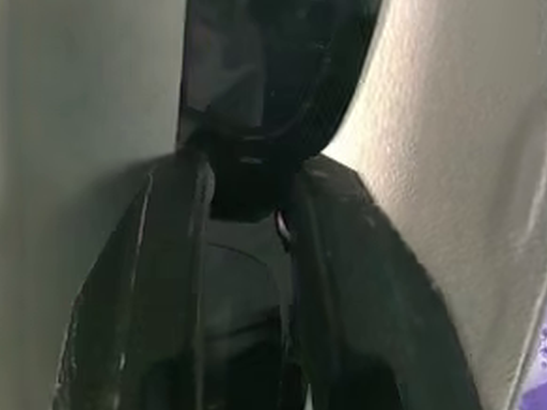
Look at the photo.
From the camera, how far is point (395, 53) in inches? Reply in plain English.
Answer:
6.5in or so.
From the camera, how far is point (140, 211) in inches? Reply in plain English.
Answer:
4.1in or so.
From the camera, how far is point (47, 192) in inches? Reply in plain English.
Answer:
5.2in or so.
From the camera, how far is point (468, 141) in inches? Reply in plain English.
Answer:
6.0in or so.
